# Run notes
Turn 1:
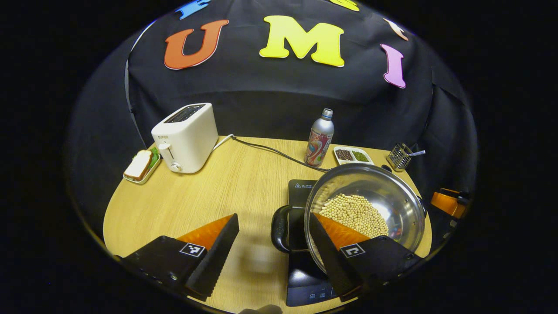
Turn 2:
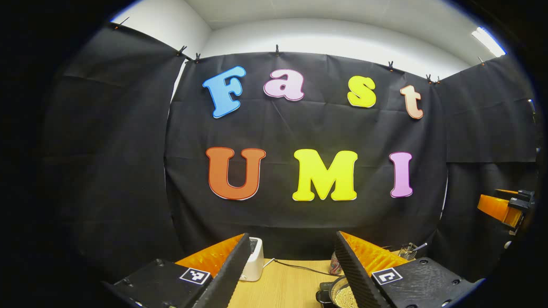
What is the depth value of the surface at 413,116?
0.829 meters.
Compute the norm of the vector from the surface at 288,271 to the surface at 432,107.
1.492 meters.
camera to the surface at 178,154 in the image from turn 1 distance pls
0.302 meters.
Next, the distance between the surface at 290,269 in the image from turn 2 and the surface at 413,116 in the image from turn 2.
1.304 meters.
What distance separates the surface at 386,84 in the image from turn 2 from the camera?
0.909 meters.
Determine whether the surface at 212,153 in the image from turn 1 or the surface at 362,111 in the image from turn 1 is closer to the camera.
The surface at 212,153 in the image from turn 1.
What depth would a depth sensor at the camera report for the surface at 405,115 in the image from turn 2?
0.840 meters.
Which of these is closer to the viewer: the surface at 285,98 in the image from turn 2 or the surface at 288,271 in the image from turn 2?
The surface at 288,271 in the image from turn 2.
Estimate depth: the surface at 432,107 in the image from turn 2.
0.762 meters.
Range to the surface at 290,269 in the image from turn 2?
0.645 meters.
